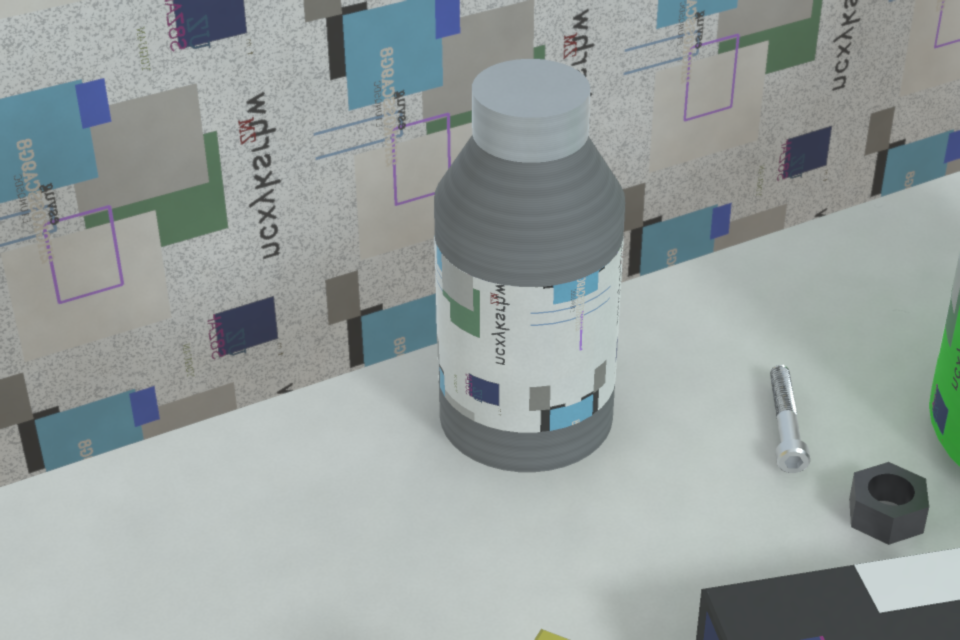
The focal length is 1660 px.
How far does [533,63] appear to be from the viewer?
42.9cm

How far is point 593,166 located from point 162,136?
15.66 inches

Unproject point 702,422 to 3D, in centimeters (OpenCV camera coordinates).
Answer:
(6.5, 3.0, 48.2)

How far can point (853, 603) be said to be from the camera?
15.34 inches

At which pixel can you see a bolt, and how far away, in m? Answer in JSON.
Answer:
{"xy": [787, 423], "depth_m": 0.470}

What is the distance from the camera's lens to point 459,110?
854 millimetres

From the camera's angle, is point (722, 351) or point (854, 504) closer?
point (854, 504)

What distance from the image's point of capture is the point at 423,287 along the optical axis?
90.9cm

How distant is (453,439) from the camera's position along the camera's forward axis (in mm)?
473

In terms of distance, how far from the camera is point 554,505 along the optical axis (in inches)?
17.91

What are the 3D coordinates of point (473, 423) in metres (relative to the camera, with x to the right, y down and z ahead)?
(-0.002, 0.029, 0.461)

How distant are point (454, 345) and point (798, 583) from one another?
0.114 meters

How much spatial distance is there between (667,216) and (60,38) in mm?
387

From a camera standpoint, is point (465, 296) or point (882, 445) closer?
point (465, 296)

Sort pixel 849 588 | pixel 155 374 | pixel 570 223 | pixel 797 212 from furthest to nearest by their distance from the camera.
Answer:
pixel 797 212 > pixel 155 374 > pixel 570 223 > pixel 849 588

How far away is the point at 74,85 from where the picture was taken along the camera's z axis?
74.2cm

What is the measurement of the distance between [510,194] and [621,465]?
9.4 cm

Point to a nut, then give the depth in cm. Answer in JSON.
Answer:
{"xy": [894, 491], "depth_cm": 45.2}

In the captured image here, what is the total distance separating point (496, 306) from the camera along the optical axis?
0.432 m
